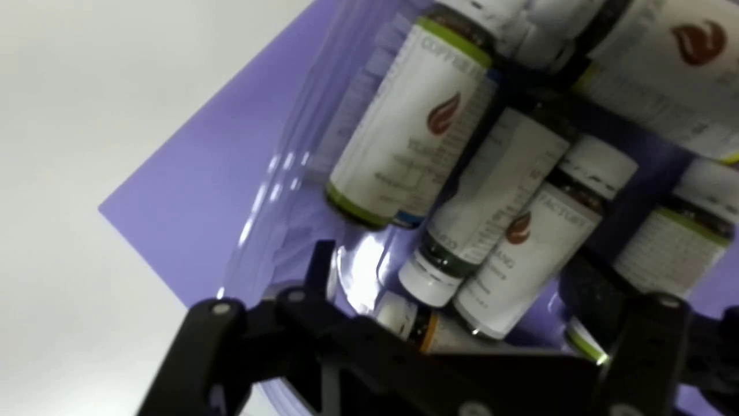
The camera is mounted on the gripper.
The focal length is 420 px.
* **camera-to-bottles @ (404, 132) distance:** 5.0 inches
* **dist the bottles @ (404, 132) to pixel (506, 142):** 1.3 inches
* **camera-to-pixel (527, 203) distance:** 5.6 inches
